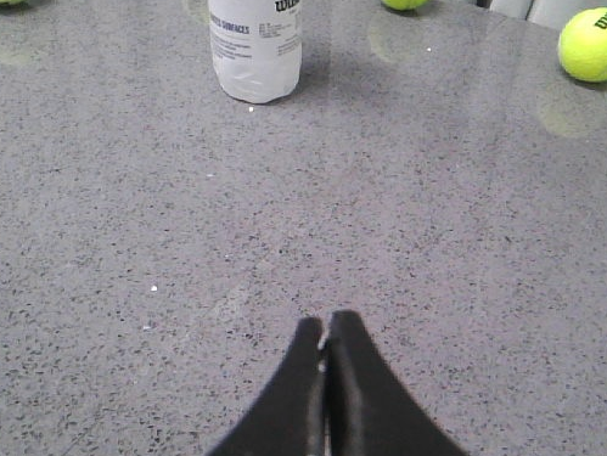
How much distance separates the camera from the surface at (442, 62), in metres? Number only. 0.574
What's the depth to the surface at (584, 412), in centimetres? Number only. 30.9
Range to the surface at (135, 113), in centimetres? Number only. 47.6
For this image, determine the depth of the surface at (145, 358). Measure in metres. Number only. 0.319
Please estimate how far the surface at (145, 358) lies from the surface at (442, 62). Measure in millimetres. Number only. 405
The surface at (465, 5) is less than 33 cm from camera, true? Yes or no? no
